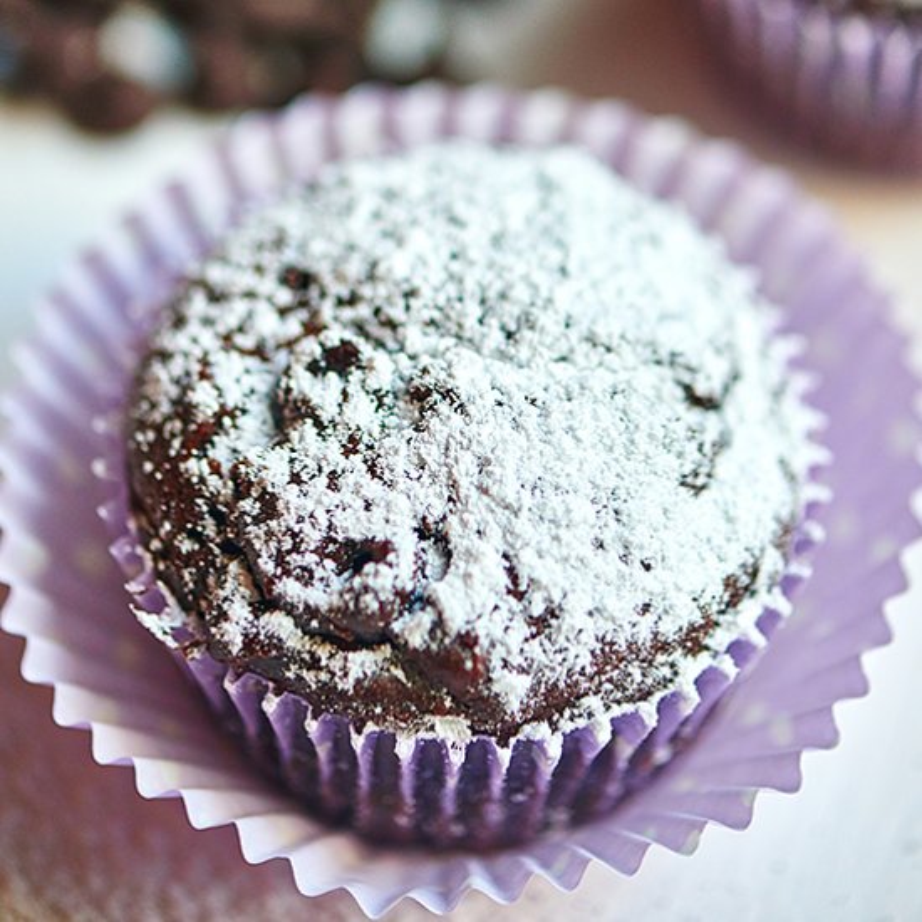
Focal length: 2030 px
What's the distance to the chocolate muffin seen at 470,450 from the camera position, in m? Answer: 0.185m, roughly.
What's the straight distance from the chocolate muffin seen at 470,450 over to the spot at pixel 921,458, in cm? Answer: approx 5.7cm
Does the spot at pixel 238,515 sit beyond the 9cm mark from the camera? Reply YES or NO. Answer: YES.
